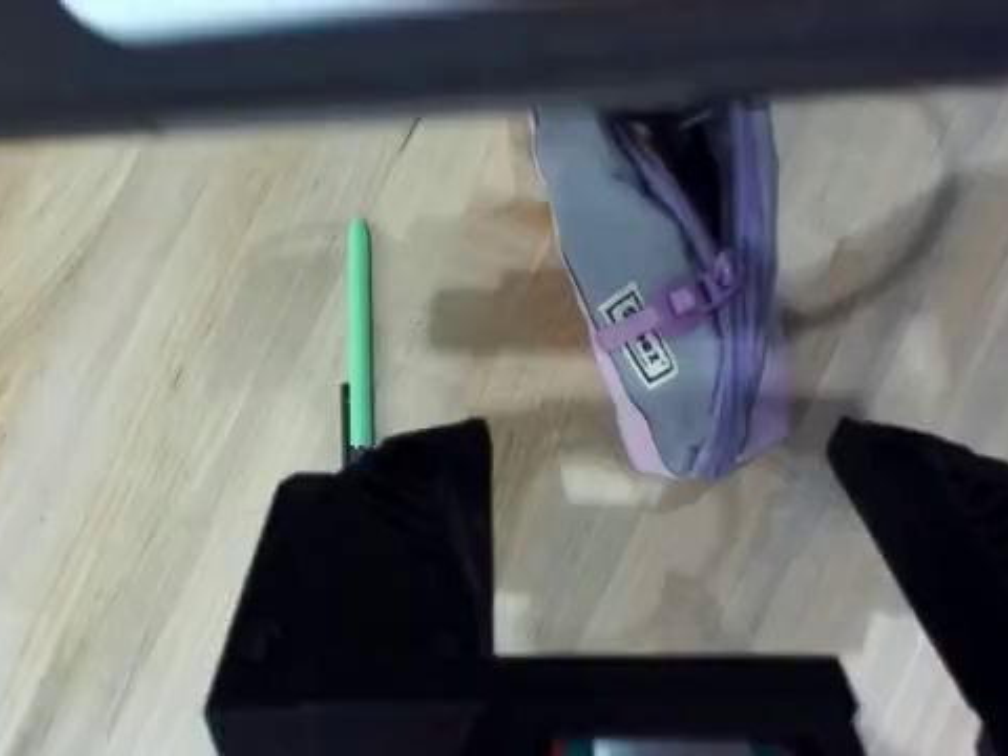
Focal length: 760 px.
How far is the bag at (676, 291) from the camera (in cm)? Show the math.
Physical size ~ 7.4 cm
Edges: (579, 296), (774, 287)
Size in the image = sqrt((774 - 579)**2 + (296 - 287)**2) = 195 px
Depth = focal length * physical size / size in the image = 760 * 7.4 / 195 = 28.8 cm
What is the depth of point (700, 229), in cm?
26.5
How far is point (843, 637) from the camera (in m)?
0.321
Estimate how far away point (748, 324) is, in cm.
25.7
